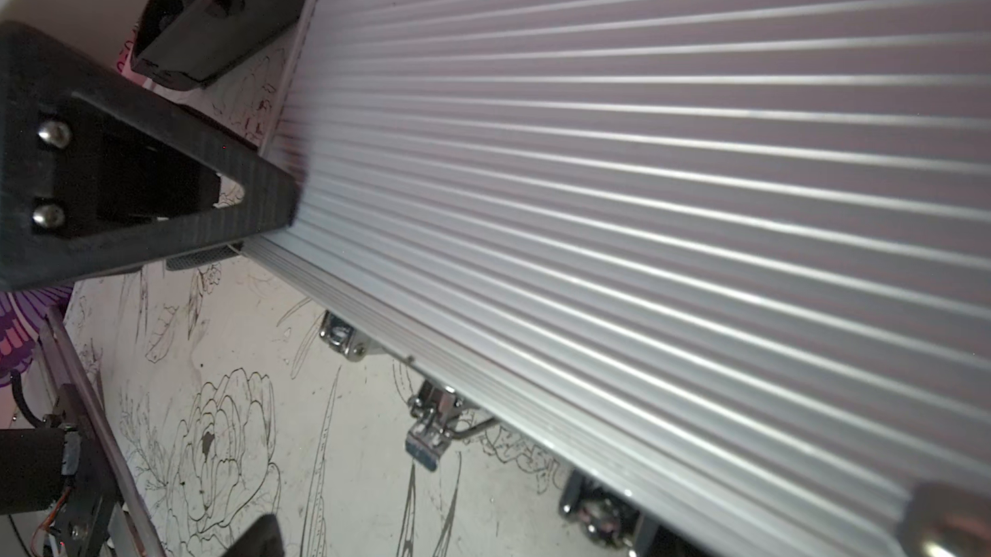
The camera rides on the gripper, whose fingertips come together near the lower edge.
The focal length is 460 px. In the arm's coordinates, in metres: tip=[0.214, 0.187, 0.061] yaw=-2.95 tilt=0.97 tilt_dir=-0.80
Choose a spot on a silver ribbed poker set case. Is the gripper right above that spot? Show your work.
Silver ribbed poker set case: at (702, 145)
Spot straight below the gripper: (577, 510)
Offset right in the image ≈ 0.055 m
Offset up in the image ≈ 0.063 m
Image right, in the arm's axes = (cos(yaw), sin(yaw)) = (cos(-2.95), sin(-2.95)) = (-0.982, -0.190)
Image up, in the arm's axes = (-sin(yaw), cos(yaw)) = (0.190, -0.982)
Move = offset right × image right + offset up × image up = 0.055 × (-0.982, -0.190) + 0.063 × (0.190, -0.982) = (-0.042, -0.072) m
Target = tip + move = (0.214, 0.187) + (-0.042, -0.072) = (0.172, 0.115) m
Length of the move = √((-0.042)² + (-0.072)²) = 0.083 m
Lined up (within 0.02 m)? 0.083 ≥ 0.02, so no
